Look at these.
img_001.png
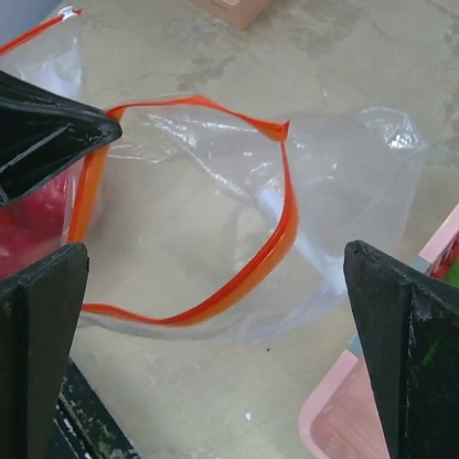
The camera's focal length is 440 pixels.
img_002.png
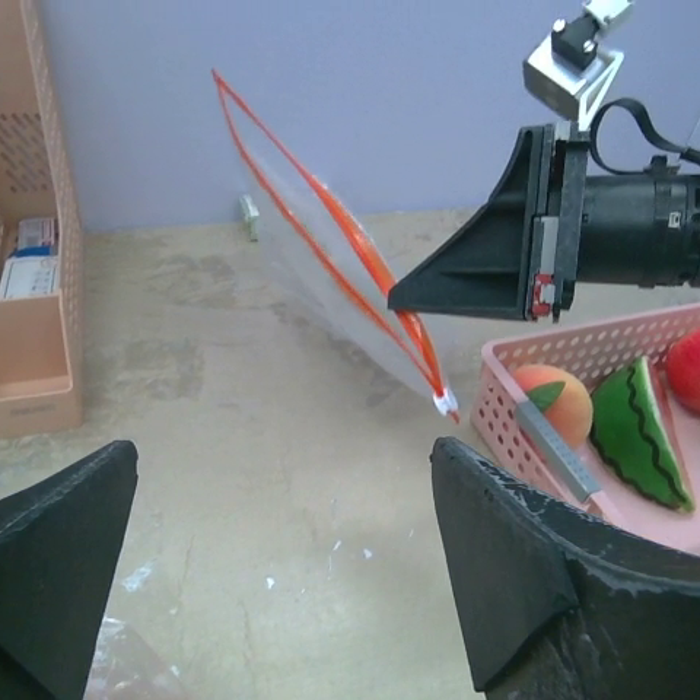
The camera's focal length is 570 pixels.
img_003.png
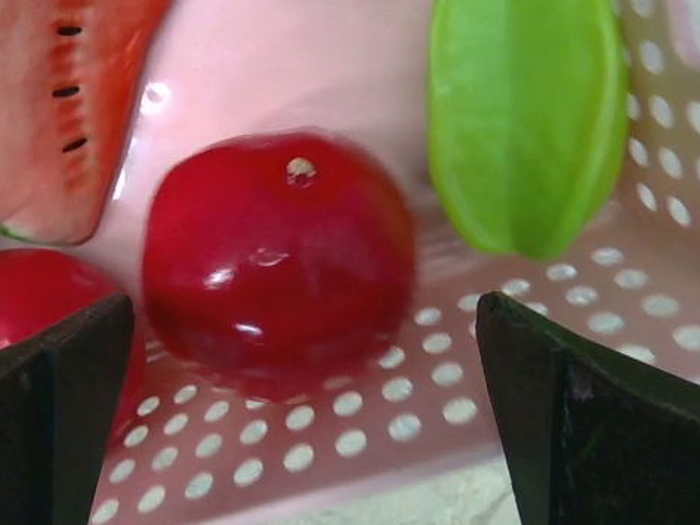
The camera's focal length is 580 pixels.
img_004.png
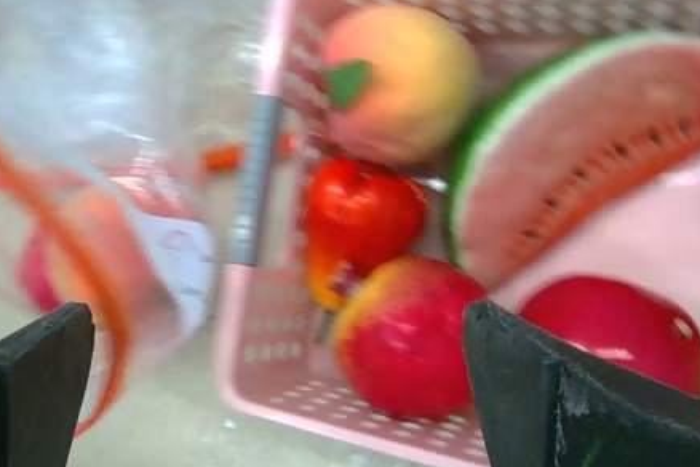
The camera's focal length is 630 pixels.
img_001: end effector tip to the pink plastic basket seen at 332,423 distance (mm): 257
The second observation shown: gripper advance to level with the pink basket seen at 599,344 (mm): 266
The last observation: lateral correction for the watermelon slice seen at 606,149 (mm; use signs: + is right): 142
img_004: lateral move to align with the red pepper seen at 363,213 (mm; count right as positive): 39
